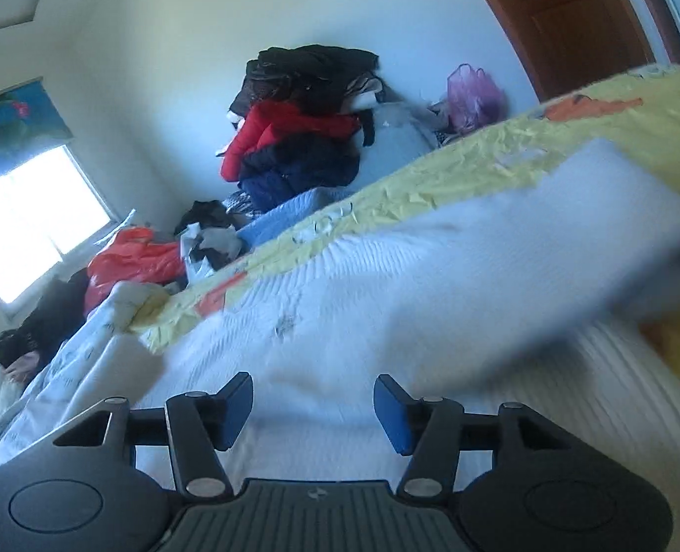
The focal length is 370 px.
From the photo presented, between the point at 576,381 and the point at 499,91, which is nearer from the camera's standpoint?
the point at 576,381

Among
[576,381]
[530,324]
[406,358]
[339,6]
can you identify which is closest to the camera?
[576,381]

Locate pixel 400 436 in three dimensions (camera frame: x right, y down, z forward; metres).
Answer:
(0.017, 0.044, 0.093)

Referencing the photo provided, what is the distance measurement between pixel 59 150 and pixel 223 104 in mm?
1266

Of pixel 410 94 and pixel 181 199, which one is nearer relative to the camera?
pixel 410 94

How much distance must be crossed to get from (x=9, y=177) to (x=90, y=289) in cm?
171.2

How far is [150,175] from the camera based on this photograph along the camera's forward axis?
2.612m

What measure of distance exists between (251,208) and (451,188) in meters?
1.360

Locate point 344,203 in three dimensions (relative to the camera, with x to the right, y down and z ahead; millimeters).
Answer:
(8, -111, 561)

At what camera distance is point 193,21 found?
6.235 ft

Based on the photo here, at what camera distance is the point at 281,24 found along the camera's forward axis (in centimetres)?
183.4

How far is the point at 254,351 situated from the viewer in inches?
12.03

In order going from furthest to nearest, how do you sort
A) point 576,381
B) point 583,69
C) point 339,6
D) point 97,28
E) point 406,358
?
point 97,28 → point 339,6 → point 583,69 → point 406,358 → point 576,381

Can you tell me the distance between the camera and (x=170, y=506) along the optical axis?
0.047 m

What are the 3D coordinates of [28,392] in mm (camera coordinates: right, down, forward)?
(-617, 225, 512)

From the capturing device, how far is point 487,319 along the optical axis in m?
0.162

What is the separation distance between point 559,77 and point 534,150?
184.1cm

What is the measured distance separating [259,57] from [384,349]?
6.292 ft

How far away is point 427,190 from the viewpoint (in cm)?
39.8

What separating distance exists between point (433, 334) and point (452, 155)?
36.5 cm

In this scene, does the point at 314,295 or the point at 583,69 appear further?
the point at 583,69

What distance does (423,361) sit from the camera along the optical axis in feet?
0.578

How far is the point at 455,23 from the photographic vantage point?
1602 mm
